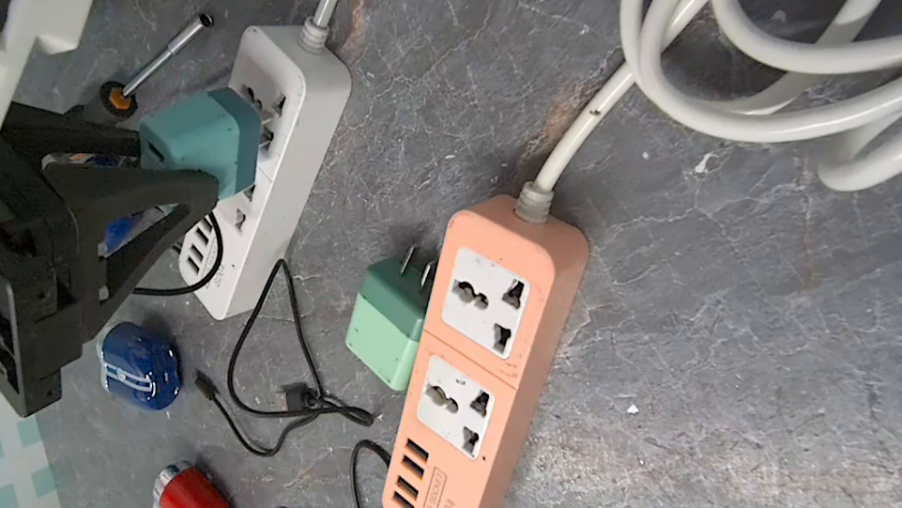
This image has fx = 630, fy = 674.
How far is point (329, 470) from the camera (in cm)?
38.9
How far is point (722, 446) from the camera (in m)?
0.236
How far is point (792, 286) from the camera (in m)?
0.211
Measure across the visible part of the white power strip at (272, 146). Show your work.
Actual size: about 15.1 cm
Edge pixels: (224, 318), (301, 45)
Size in the image = sqrt((301 - 224)^2 + (318 - 45)^2) = 284 px
